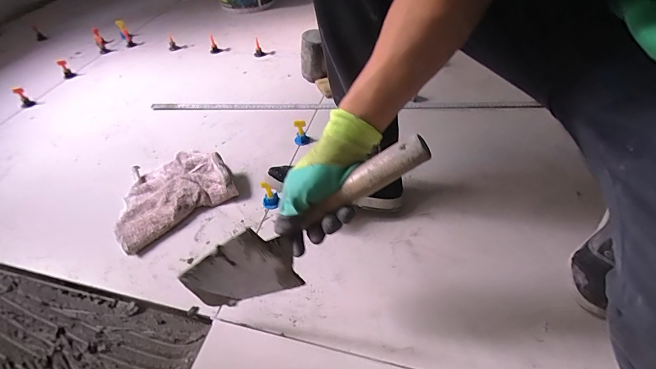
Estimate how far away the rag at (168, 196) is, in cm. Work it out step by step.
Opposite edges: (114, 233), (228, 166)
Real size ~ 25.5 cm
Size in the image = sqrt((228 - 114)**2 + (233 - 166)**2) = 132 px
Focal length ~ 360 px
Distance = focal length * real size / size in the image = 360 * 25.5 / 132 = 69.5 cm
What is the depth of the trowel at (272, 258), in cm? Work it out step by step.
Opposite edges: (192, 293), (431, 156)
Real size ~ 31.3 cm
Size in the image = sqrt((431 - 192)**2 + (293 - 156)**2) = 275 px
Distance = focal length * real size / size in the image = 360 * 31.3 / 275 = 41.0 cm
